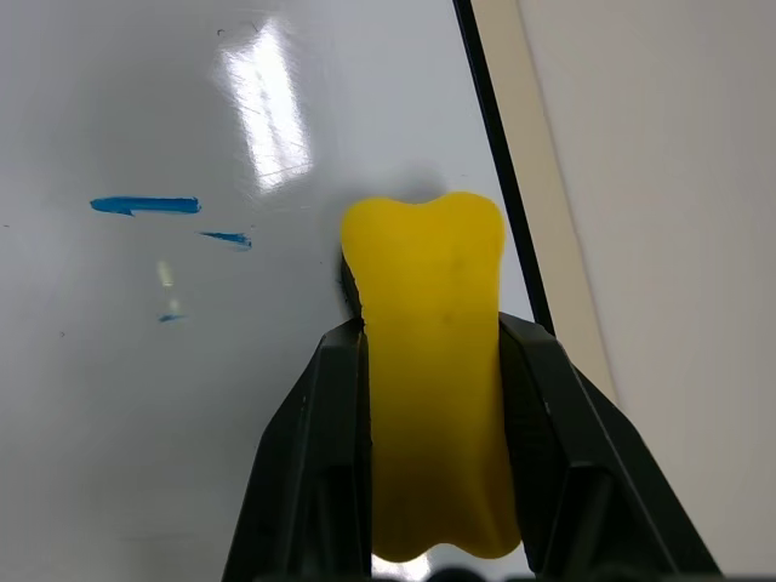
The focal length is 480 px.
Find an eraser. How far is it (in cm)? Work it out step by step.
Position in the image: (431, 364)
Edges: (420, 204), (446, 542)
Span in pixels = √((446 − 420)² + (542 − 204)²) = 339 px
True span ≈ 6.1 cm
Distance = focal length × true span / span in pixels = 480 × 6.1 / 339 = 8.6 cm
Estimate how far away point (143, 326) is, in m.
0.092
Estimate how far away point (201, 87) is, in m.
0.093
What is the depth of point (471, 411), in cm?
8.3
